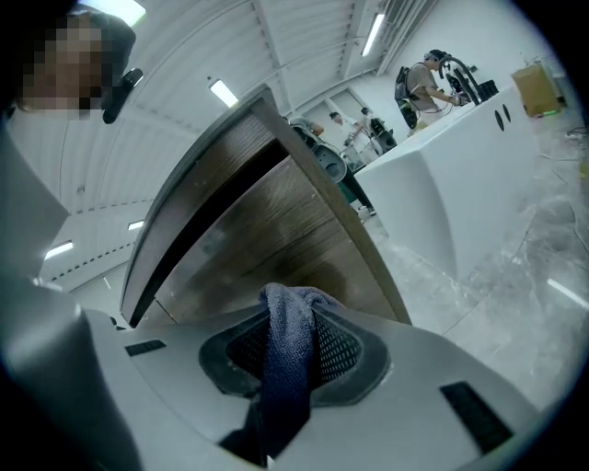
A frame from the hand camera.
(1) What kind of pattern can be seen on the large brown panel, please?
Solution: A wood-grain pattern.
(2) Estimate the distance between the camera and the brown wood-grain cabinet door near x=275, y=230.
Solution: Roughly 0.149 m
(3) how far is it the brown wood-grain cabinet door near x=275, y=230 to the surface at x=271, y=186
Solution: Roughly 0.047 m
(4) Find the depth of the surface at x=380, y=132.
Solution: Roughly 2.596 m
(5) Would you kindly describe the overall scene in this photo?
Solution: The fisheye view shows a pale gripper holding a piece of fabric in front of a large brown panel, inside a bright room with white walls and ceiling lights. Several people are in the room, including some in the background near equipment, and one person close to the camera has a blurred-out face. A large white block-like piece of furniture and a cardboard box are on the right, above a shiny pale floor.
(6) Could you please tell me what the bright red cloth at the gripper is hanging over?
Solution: The cloth is actually dark blue rather than red, and it hangs over the dark mesh-lined opening of the gripper.
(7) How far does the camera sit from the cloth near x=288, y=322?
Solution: Roughly 0.088 m
